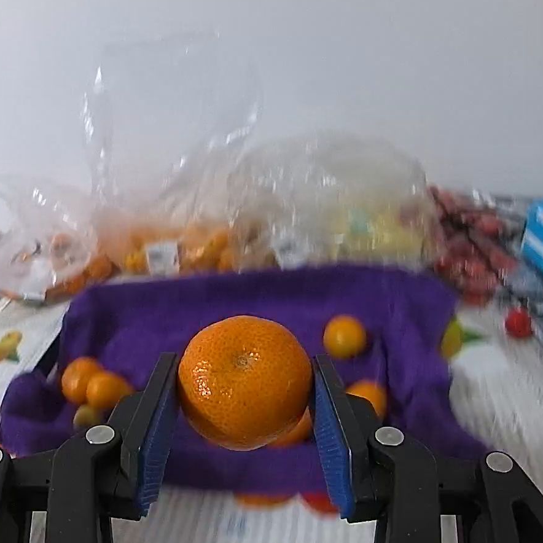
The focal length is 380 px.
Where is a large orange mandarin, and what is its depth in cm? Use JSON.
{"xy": [244, 381], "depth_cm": 9.9}
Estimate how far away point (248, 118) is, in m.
0.330
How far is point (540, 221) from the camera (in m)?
0.281
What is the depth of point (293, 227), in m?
0.375
